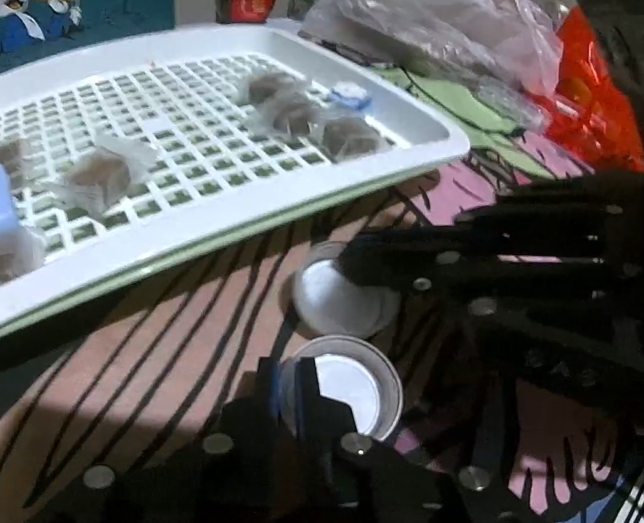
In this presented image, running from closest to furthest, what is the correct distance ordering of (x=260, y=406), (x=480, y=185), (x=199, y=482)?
(x=199, y=482), (x=260, y=406), (x=480, y=185)

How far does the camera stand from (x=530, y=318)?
0.093 m

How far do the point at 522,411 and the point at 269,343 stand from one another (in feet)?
0.362

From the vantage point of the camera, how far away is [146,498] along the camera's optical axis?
59 mm

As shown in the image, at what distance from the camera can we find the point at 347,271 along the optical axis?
6.14 inches

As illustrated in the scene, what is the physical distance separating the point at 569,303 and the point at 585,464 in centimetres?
9.7

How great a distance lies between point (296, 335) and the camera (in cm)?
14.6

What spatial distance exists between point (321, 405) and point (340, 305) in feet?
0.205

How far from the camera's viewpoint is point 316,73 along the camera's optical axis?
29.3 cm

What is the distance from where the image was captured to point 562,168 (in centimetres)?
30.5

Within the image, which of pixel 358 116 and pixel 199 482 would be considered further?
pixel 358 116

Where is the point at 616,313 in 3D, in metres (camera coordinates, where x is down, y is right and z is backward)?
(0.014, 0.082, -0.083)

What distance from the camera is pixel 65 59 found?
0.745 ft

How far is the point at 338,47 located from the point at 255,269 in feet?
1.170

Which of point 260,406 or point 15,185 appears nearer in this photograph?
point 260,406

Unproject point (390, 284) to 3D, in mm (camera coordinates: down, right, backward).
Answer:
(8, 25, -140)

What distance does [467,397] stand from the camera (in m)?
0.140

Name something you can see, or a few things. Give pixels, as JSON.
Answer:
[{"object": "clear cup", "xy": [342, 394]}]
